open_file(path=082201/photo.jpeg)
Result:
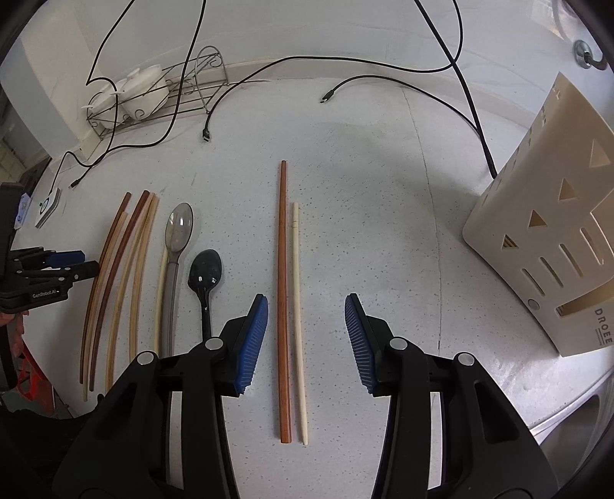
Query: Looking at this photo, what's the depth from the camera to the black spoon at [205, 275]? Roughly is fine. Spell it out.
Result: one hundred eighty-one millimetres
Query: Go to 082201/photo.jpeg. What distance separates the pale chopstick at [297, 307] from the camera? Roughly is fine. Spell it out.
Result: one hundred seventy-one millimetres
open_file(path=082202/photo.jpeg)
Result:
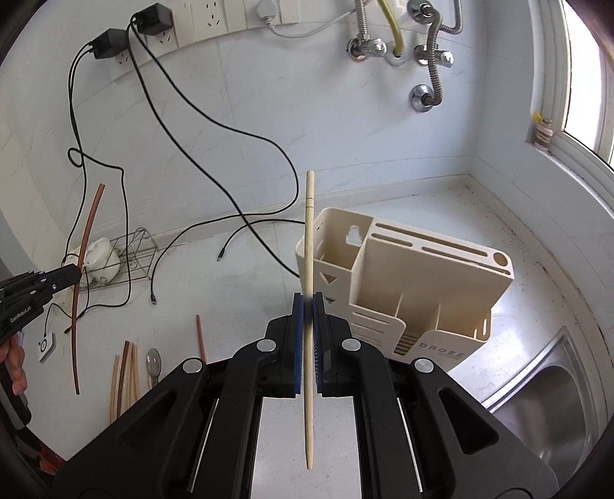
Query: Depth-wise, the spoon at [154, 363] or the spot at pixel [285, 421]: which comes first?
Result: the spot at pixel [285, 421]
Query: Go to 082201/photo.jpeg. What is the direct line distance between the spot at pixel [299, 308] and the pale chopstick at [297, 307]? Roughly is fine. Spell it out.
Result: one millimetre
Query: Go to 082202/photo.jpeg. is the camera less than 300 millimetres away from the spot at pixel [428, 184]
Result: no
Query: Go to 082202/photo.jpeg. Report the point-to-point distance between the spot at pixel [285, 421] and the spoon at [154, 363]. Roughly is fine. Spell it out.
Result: two hundred twenty-five millimetres
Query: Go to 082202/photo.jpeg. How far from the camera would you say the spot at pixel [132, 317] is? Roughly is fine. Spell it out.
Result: three hundred sixty-three millimetres
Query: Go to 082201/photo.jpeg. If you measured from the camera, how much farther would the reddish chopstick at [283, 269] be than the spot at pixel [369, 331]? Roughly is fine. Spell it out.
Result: ninety-nine millimetres
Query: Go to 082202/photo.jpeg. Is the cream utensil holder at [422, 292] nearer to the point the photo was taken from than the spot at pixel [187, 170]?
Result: yes
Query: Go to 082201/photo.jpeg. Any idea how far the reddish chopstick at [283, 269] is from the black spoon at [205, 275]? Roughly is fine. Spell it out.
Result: sixty-five millimetres
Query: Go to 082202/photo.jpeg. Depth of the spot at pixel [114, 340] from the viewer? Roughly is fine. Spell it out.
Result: three hundred twenty-one millimetres
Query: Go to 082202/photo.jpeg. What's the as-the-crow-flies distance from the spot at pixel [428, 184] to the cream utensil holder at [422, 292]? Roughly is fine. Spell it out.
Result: four hundred twenty-five millimetres
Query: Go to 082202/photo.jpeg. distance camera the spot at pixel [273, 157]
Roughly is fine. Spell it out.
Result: four hundred thirty-six millimetres
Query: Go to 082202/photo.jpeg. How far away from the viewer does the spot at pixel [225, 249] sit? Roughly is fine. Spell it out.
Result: four hundred seventy-five millimetres
